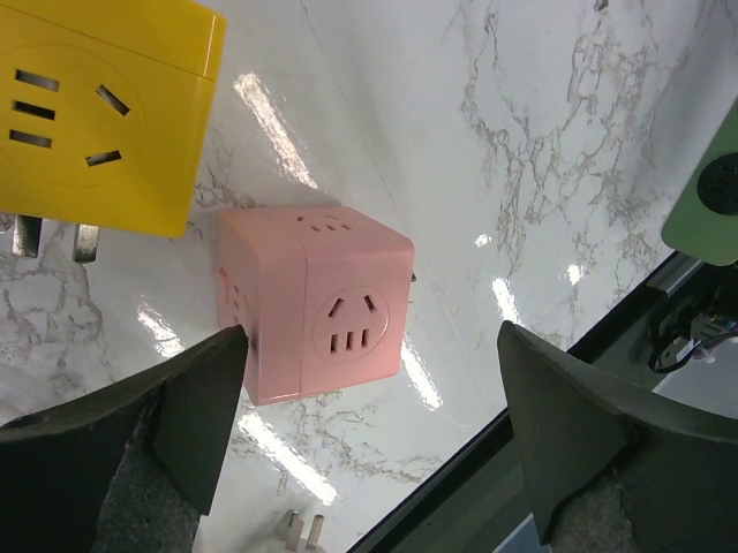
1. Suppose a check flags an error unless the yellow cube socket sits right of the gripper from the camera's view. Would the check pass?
No.
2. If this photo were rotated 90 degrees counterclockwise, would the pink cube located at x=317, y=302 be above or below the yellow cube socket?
Above.
